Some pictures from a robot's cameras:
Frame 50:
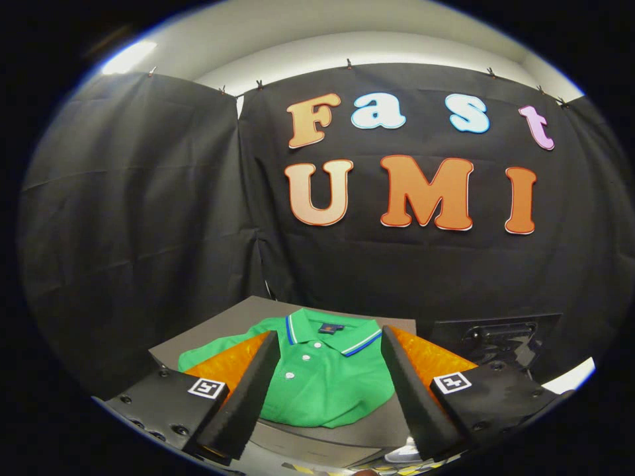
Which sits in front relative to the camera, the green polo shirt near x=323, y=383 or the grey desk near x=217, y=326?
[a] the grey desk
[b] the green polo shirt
b
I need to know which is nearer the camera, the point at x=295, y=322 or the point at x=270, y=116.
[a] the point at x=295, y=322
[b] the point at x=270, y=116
a
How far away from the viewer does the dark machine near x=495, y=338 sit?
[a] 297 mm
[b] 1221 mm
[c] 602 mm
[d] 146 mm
a
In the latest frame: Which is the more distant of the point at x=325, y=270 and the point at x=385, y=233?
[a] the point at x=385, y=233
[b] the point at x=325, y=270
b
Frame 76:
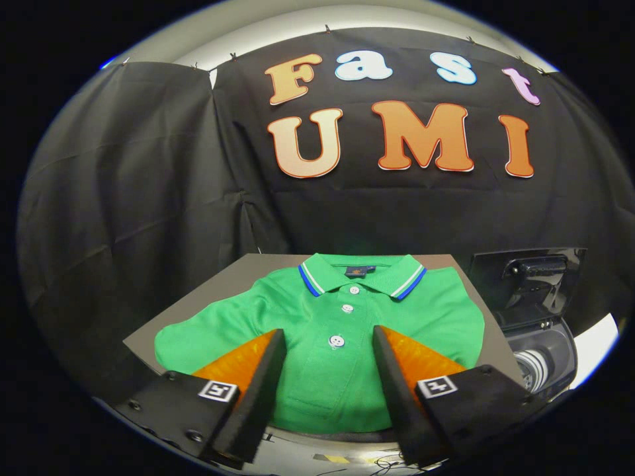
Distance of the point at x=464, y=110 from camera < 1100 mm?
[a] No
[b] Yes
b
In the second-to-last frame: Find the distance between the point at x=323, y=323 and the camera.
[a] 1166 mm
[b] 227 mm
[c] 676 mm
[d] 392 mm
d
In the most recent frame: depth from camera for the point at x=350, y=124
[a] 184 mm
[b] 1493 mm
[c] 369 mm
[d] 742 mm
d
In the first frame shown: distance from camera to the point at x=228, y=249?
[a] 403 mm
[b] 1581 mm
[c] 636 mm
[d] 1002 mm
d
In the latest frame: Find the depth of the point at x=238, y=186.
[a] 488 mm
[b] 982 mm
b
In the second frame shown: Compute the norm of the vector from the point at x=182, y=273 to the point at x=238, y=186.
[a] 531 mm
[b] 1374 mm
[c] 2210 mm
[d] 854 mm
a
